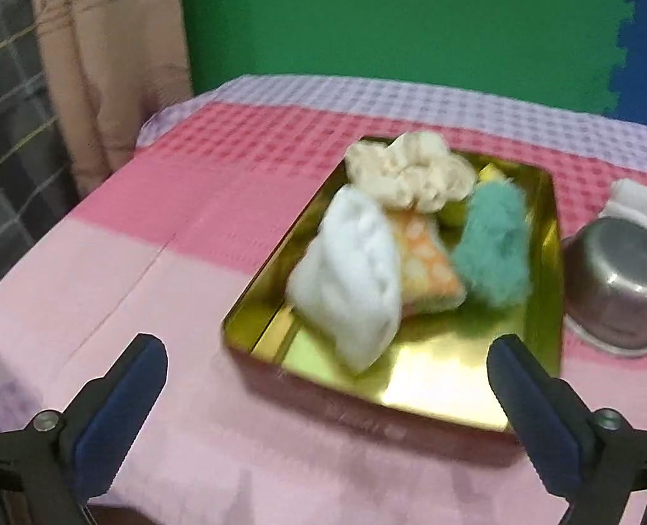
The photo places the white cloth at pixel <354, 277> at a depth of 20.4 centimetres.
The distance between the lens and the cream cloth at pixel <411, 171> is 27.1 centimetres.
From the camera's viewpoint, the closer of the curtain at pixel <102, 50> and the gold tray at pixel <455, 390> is the gold tray.
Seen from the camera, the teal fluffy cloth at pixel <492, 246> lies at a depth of 22.8 centimetres.
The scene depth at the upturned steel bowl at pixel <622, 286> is 20.1 centimetres.
